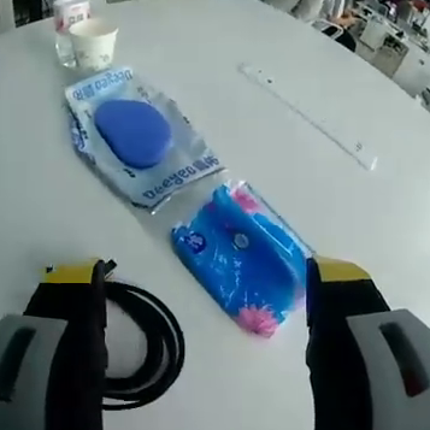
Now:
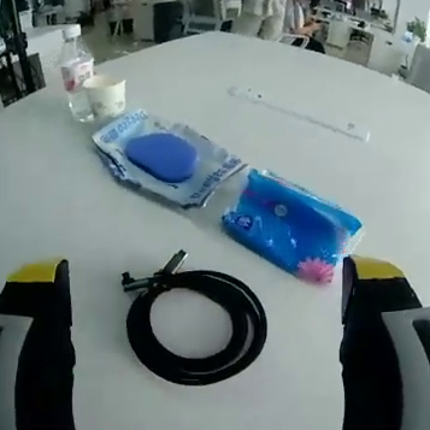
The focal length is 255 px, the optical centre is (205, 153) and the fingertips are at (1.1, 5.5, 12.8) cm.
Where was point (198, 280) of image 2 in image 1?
[123, 296]
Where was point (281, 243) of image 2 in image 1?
[228, 279]
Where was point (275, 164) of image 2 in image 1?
[258, 176]
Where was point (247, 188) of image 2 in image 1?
[210, 204]
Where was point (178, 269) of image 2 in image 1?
[106, 279]
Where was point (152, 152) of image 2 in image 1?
[122, 123]
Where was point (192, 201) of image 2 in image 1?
[143, 201]
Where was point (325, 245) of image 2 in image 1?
[279, 296]
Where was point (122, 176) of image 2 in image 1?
[81, 146]
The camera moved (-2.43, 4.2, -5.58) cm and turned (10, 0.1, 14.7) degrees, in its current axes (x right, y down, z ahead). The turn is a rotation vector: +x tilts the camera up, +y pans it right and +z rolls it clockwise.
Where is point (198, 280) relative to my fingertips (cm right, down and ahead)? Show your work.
In image 1: (123, 296)
Lens distortion: too large to triangulate
Depth by eye ≈ 20.4 cm
Right of the camera ≈ -0.6 cm
Down from the camera ≈ 11.1 cm
From the fingertips = (right, down, depth) - fingertips = (-0.6, 11.1, 20.4) - (1.1, 5.5, 12.8) = (-1.7, 5.6, 7.6) cm
Between the fingers? no
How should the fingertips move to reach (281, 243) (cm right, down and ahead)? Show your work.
In image 1: (228, 279)
Lens distortion: large, but it has little effect on this depth
With the camera's turn undone = (228, 279) rotated by (-10, -0.1, -14.7) degrees = (271, 328)
Disparity in y = 328 - 243 = 85 px
Pixels from centre = 328 - 153 = 175 px
Depth = (focal length × move down - pixels from centre × move ahead) / disparity = (255 × 4.2 - 175 × (-5.58)) / 85 = (1071 - (-976.5)) / 85 = 2047.5 / 85 = 24.1 cm
Right of the camera ≈ 7.8 cm
Down from the camera ≈ 9.2 cm
From the fingertips = (right, down, depth) - fingertips = (7.8, 9.2, 24.1) - (1.1, 5.5, 12.8) = (6.7, 3.7, 11.3) cm
Between the fingers? no
